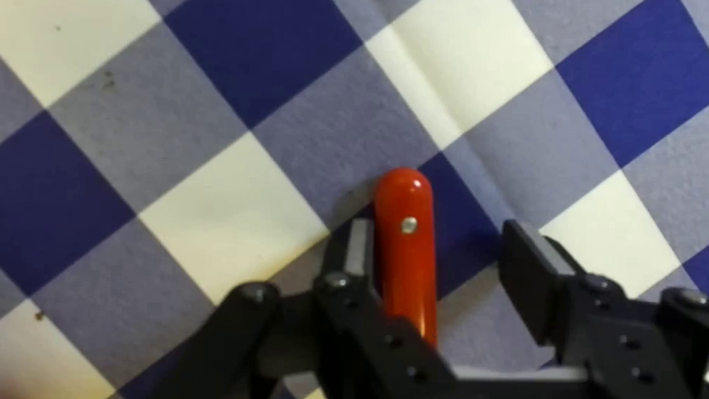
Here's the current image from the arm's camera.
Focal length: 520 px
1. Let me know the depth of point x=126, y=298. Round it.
Depth: 17 cm.
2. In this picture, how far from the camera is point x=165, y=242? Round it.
It's 17 cm away.
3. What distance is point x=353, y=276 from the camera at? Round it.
13 cm.
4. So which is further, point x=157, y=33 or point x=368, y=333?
Point x=157, y=33 sits farther back.
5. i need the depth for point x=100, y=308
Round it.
It's about 17 cm away.
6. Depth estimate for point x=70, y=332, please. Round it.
Roughly 17 cm.
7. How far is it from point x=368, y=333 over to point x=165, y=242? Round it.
Just about 9 cm.
